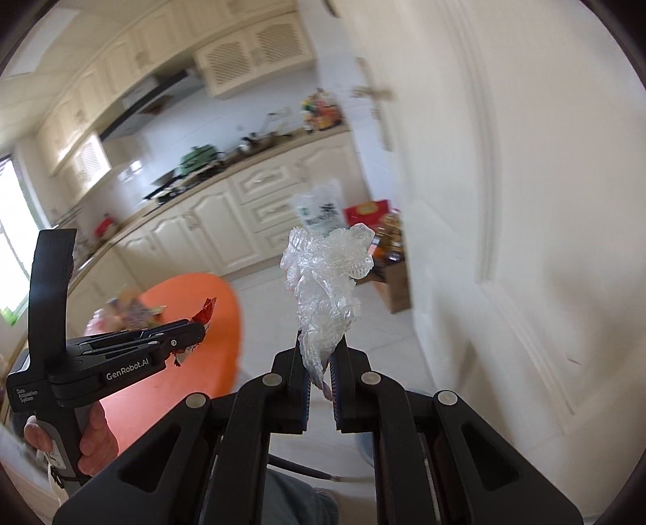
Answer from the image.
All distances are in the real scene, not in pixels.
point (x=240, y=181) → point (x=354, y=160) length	0.78 m
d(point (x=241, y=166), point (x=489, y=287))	1.58 m
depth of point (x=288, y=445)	0.84 m
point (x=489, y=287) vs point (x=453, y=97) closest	Point (x=453, y=97)
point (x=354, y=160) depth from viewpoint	1.55 m
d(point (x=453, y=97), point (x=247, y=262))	1.84 m
